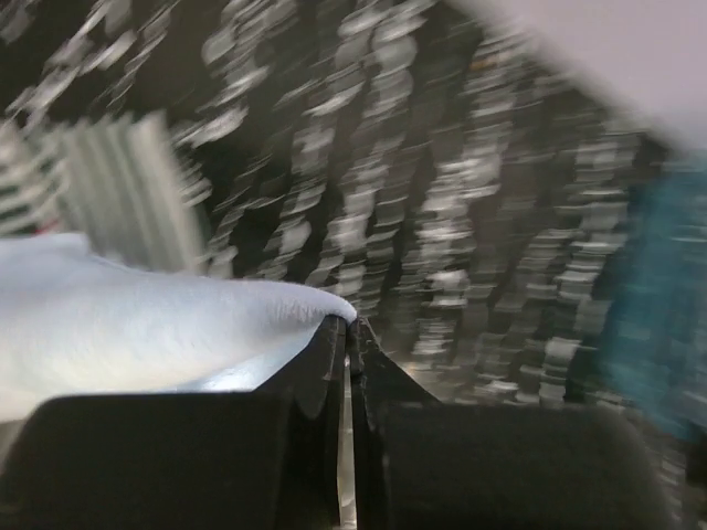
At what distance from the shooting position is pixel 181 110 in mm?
398

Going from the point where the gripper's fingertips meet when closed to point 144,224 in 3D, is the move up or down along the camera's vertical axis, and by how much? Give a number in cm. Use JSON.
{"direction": "up", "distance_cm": 5.9}

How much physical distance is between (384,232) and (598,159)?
34.5 cm

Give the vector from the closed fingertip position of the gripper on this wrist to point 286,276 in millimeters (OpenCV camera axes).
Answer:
(-67, -12, 283)

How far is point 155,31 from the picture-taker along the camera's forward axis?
39.1 centimetres

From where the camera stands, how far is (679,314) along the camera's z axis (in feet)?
2.127

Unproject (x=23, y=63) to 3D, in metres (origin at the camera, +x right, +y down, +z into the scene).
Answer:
(-0.275, -0.171, 0.354)

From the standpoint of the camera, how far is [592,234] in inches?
23.02

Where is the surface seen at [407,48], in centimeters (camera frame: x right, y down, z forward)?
(5.9, -25.1, 48.5)

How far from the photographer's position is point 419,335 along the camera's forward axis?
485 mm

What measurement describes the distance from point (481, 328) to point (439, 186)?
0.177m

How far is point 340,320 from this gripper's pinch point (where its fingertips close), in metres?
0.018

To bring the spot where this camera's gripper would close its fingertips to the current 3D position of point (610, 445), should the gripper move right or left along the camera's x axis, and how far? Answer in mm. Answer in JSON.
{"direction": "right", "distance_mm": 21}

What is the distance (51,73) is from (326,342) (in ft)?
1.313

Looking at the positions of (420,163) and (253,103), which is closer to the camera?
(253,103)

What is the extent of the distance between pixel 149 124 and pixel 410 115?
271 mm

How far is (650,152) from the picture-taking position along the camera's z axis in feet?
2.061

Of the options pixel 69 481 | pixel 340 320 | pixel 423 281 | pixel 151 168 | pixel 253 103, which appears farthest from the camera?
pixel 423 281

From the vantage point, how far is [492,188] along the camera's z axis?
525 mm

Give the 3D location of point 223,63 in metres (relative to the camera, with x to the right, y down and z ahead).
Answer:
(-0.127, -0.198, 0.412)

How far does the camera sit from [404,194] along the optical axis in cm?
48.1

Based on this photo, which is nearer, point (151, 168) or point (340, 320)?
point (340, 320)

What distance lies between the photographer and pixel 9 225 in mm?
338

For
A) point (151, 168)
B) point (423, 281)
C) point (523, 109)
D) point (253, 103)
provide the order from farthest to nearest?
point (523, 109) → point (423, 281) → point (253, 103) → point (151, 168)

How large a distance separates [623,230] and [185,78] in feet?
1.943

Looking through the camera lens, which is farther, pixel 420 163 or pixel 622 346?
pixel 622 346

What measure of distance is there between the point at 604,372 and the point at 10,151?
712 millimetres
